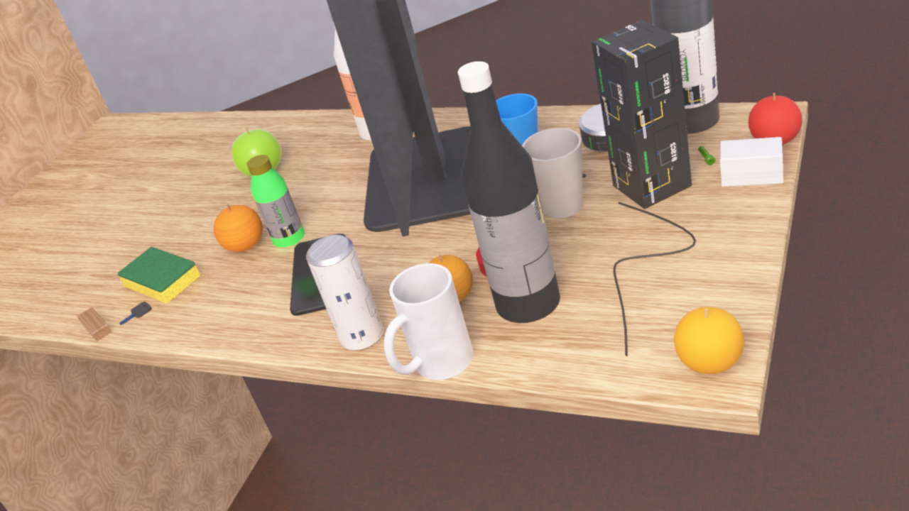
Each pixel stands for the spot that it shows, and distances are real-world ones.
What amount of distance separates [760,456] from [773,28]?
1912 millimetres

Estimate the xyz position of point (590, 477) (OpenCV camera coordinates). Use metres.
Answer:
(0.287, 0.469, 2.054)

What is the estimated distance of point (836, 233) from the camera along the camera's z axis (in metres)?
2.48

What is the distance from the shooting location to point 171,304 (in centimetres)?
127.5

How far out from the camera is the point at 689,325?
37.34 inches

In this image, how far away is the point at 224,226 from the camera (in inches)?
51.09

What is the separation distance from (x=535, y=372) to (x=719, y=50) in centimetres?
261.3

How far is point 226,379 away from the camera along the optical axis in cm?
218.5

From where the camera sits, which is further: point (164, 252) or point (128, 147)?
point (128, 147)

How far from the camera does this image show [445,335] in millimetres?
1017

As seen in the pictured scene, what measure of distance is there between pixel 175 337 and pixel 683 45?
740mm

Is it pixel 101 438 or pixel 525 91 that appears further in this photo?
pixel 525 91

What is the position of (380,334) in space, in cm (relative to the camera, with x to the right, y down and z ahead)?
(-8.5, 9.1, 112.2)

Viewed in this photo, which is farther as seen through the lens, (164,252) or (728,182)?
(164,252)

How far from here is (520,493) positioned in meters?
2.06

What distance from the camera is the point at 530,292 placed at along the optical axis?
1.07 m

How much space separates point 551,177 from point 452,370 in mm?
287
